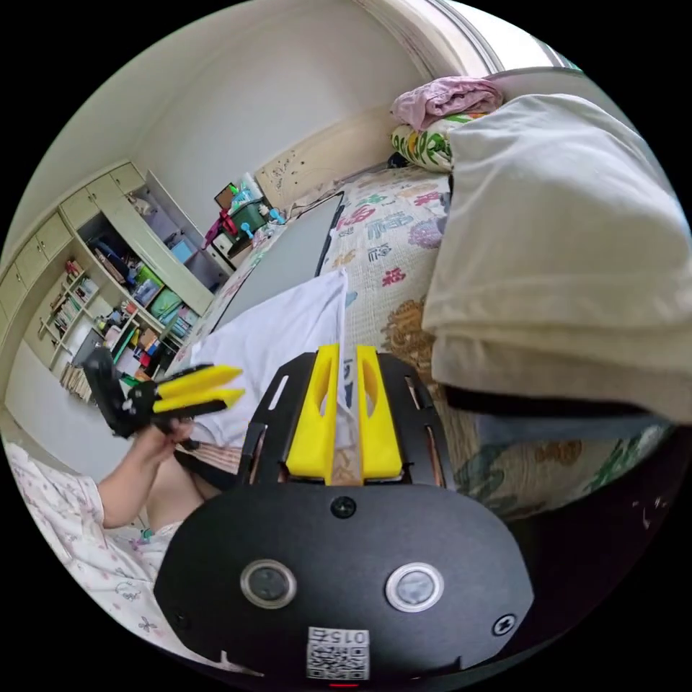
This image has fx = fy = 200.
Of the spot at pixel (385,468) and the spot at pixel (179,328), the lower depth value goes to the spot at pixel (385,468).
The straight-line distance between the spot at pixel (442,407) and the spot at pixel (202,280) is 11.9ft.
Judging by eye, the spot at pixel (442,407) is 0.7ft from the camera.
In this image, the depth of the spot at pixel (171,253) is roughly 6.4ft.
The distance from the spot at pixel (171,253) to the spot at pixel (483,499) is 11.2ft.
Between the spot at pixel (233,227) and the spot at pixel (202,280), the greater distance from the camera belongs to the spot at pixel (202,280).
The spot at pixel (483,499) is at a depth of 0.5ft.
